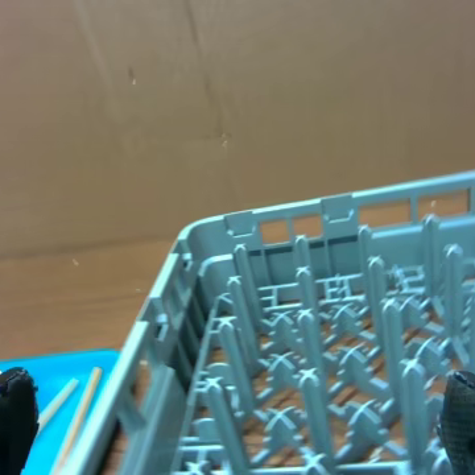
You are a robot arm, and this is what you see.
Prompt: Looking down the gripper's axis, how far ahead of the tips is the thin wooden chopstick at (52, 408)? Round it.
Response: To be level with the thin wooden chopstick at (52, 408), the gripper must still advance 20 cm.

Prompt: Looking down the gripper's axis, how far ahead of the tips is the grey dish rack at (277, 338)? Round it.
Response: To be level with the grey dish rack at (277, 338), the gripper must still advance 23 cm.

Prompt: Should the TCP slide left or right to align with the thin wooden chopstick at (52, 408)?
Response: Aligning the TCP with the thin wooden chopstick at (52, 408) requires a shift to the left.

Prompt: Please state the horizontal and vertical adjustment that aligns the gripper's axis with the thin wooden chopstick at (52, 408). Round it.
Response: In the gripper frame, pointing the fingers straight at the thin wooden chopstick at (52, 408) calls for a shift of 16 cm to the left and 22 cm down.

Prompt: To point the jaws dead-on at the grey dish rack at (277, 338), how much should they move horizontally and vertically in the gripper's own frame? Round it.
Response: To center the grey dish rack at (277, 338) on the tool axis, the gripper moves 3 cm to the right and 16 cm down.

